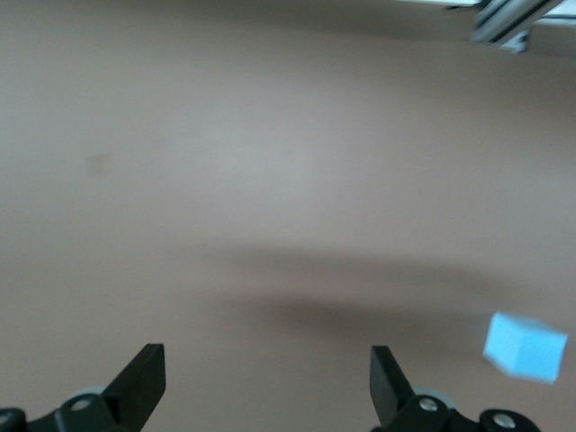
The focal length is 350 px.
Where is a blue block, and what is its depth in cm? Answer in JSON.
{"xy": [523, 346], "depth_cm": 45.7}
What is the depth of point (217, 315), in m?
0.508
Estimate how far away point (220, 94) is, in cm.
48.3
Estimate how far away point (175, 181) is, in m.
0.493
